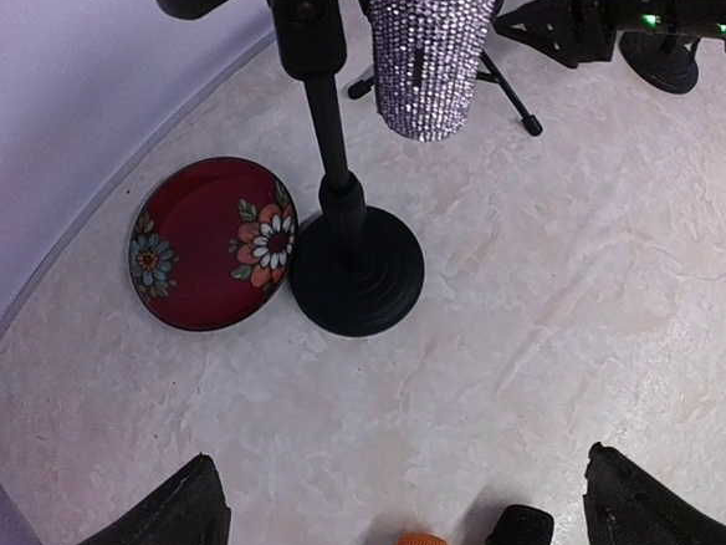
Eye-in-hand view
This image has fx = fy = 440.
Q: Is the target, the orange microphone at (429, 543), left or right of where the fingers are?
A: Right for the orange microphone at (429, 543).
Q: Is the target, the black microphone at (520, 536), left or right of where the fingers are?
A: Right for the black microphone at (520, 536).
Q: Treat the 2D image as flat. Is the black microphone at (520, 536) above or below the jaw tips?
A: The black microphone at (520, 536) appears below the jaw tips in the 2D image.
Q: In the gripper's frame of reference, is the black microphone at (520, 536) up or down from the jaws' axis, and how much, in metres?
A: In the end effector's frame, the vertical correction needed to align with the black microphone at (520, 536) is 0.201 metres down.
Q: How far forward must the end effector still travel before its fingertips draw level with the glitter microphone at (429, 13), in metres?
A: 0.065 metres more.
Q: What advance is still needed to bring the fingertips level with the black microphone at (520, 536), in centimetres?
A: Still 8.7 centimetres.
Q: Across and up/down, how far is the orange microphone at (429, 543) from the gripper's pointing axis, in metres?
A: The in-plane displacement from the gripper axis to the orange microphone at (429, 543) amounts to 0.021 metres right and 0.209 metres down.
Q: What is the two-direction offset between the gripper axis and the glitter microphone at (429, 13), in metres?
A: It's 0.008 metres right and 0.102 metres up in the gripper's frame.
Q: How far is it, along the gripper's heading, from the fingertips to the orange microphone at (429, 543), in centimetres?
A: About 9.2 centimetres.
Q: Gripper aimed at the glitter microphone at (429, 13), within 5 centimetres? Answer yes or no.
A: No.
